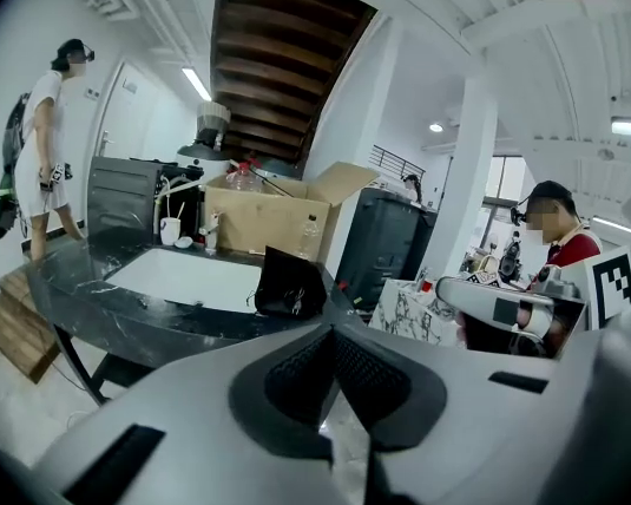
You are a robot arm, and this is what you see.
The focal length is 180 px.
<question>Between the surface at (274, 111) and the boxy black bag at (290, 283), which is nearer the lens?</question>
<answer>The boxy black bag at (290, 283), it seems.</answer>
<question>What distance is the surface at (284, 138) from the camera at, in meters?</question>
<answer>2.152 meters from the camera.</answer>
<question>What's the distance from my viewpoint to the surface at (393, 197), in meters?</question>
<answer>Estimated at 1.091 meters.</answer>
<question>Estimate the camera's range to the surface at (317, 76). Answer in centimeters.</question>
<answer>Roughly 133.3 centimeters.</answer>
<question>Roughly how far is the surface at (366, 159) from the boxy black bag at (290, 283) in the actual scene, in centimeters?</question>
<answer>My estimate is 85.5 centimeters.</answer>
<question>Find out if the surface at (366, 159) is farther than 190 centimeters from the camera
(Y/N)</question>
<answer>N</answer>
